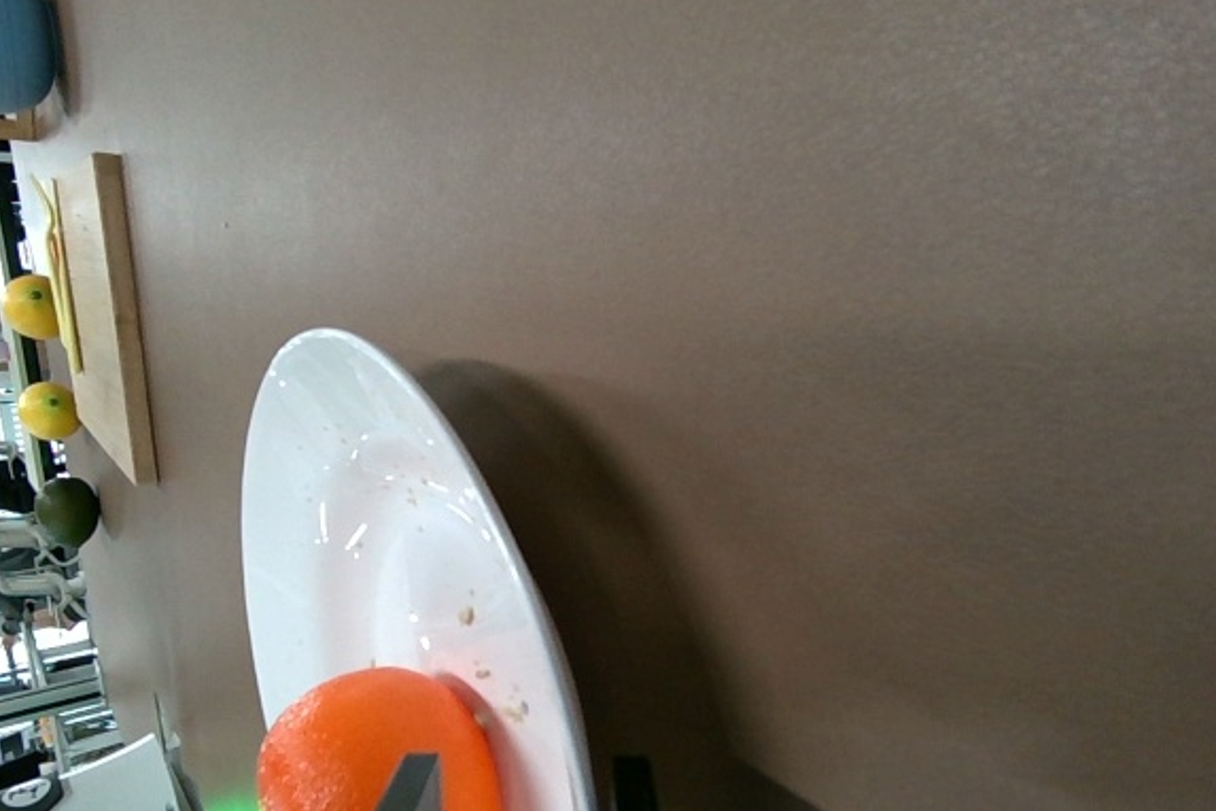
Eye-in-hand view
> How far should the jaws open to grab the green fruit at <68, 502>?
72mm.
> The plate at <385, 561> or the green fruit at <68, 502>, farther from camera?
The green fruit.
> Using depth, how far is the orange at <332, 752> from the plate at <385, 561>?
79mm.
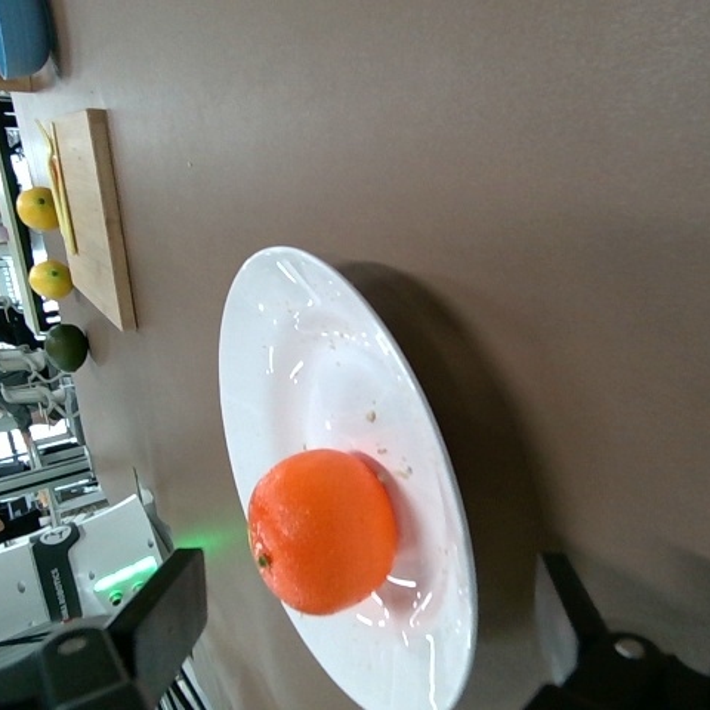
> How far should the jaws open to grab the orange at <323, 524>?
66mm.
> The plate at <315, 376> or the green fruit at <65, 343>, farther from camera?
The green fruit.
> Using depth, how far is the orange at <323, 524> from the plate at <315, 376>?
87mm.
